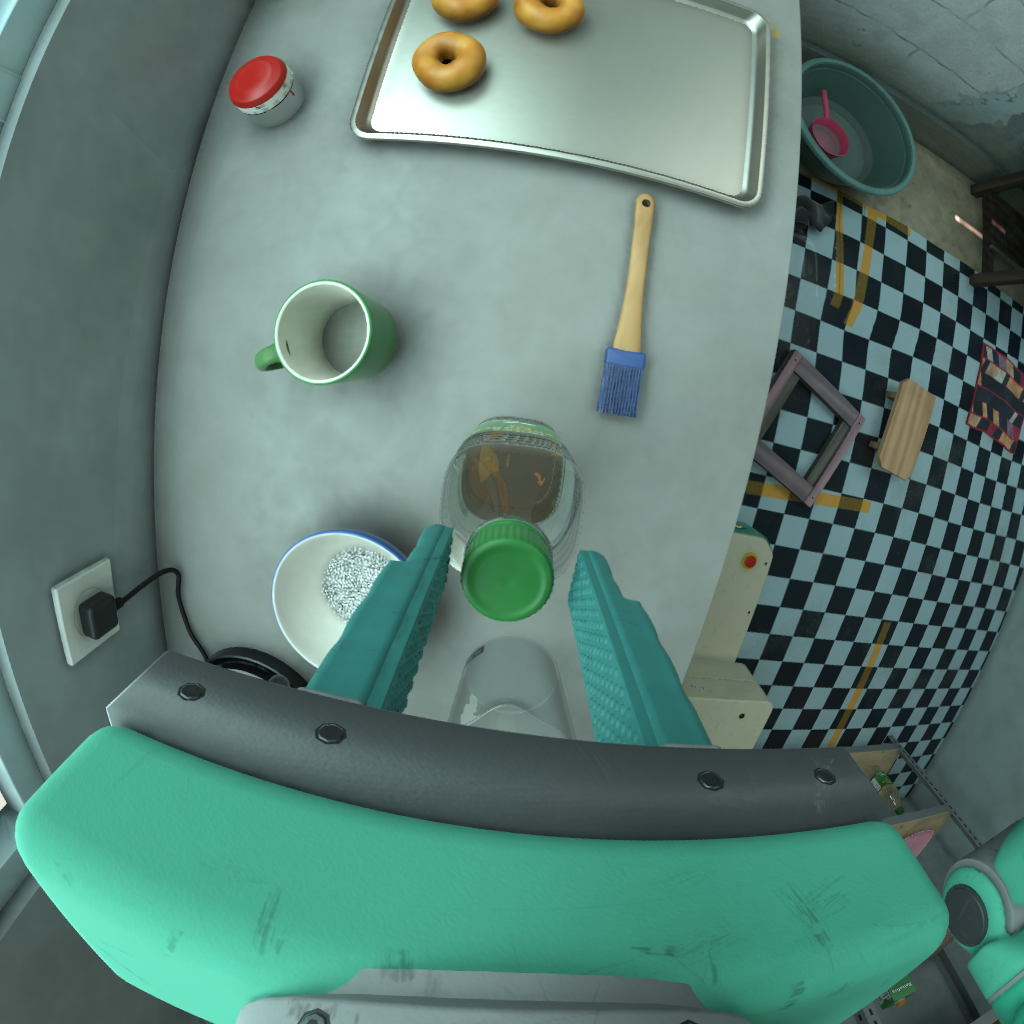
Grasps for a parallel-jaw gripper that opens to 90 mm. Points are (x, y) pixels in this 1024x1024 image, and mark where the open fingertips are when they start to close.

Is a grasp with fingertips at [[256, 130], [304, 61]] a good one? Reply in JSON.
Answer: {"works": true}

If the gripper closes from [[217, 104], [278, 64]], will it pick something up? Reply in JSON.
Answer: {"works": false, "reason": "blocked"}

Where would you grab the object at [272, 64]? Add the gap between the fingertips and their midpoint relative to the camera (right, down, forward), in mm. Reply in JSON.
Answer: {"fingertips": [[236, 120], [300, 64]], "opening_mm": 82, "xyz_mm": [-235, -404, 327]}

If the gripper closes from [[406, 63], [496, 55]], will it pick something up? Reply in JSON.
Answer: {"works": true}

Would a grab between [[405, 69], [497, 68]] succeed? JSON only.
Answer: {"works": true}

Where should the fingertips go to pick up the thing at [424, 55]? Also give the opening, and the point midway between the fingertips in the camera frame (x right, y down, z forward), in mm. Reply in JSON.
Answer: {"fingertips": [[405, 79], [497, 60]], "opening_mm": 88, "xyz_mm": [-57, -417, 345]}

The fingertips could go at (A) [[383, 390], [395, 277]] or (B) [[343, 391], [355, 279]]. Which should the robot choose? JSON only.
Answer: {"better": "B", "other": "slips"}

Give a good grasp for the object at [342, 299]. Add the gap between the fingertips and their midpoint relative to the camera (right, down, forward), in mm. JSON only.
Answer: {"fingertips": [[349, 387], [372, 291]], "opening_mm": 90, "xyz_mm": [-137, -156, 425]}

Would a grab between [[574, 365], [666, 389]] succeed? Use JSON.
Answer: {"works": false, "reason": "off_balance"}

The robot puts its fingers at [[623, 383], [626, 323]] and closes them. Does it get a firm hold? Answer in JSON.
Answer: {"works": false, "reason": "too_narrow"}

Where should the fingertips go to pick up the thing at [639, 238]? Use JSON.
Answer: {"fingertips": [[600, 297], [664, 305]]}

